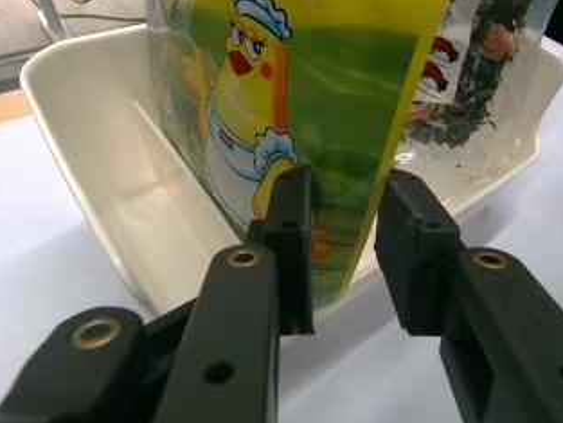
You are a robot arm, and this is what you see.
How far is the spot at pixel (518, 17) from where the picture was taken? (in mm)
184 mm.

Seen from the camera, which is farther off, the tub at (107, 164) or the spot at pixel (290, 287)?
The tub at (107, 164).

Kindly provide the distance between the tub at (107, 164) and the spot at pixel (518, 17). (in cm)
22.5 cm.

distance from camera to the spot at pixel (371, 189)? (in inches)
4.0 in.

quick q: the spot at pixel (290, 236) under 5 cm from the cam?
No.

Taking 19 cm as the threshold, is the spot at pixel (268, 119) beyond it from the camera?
No.

